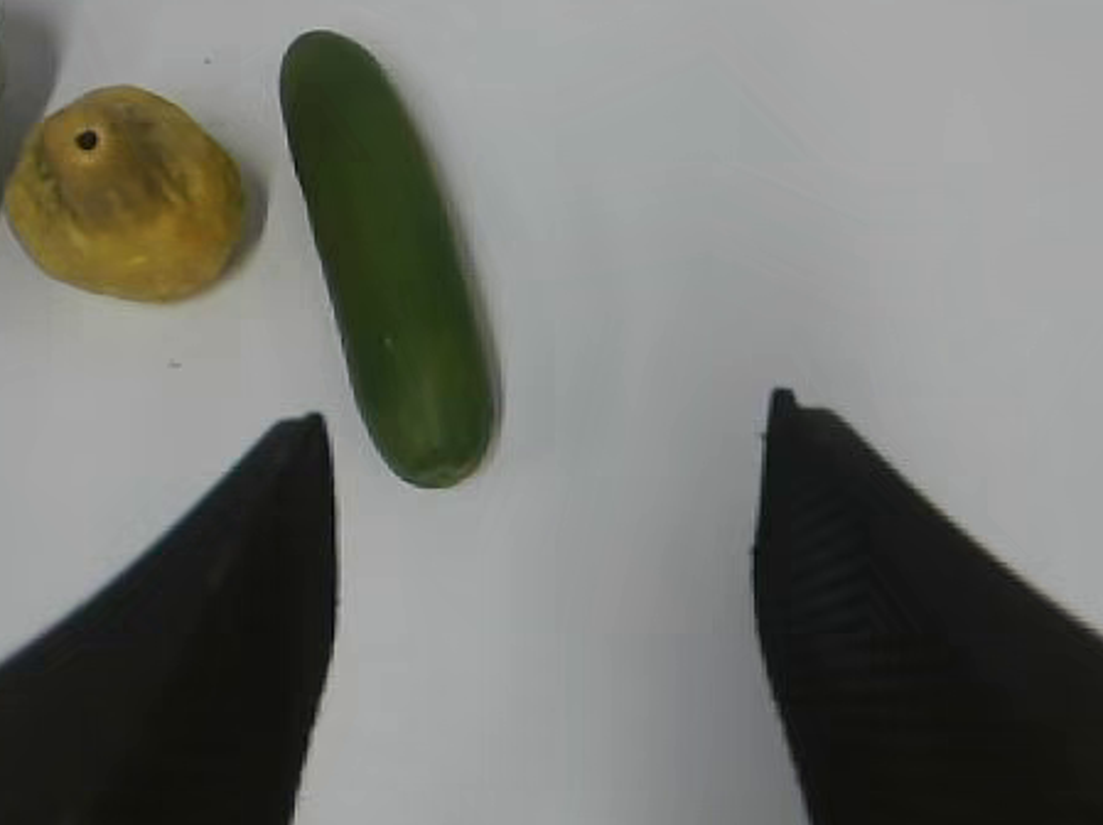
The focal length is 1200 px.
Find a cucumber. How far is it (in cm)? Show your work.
Position in the image: (421, 371)
Opposite edges: (325, 274), (455, 237)
Span in pixels = sqrt((455 - 325)^2 + (274 - 237)^2) = 135 px
True span ≈ 4.2 cm
Distance from the camera = focal length * true span / span in pixels = 1200 * 4.2 / 135 = 37.3 cm
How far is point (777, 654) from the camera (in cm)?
11.2
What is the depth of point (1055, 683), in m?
0.073
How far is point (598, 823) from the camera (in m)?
0.326
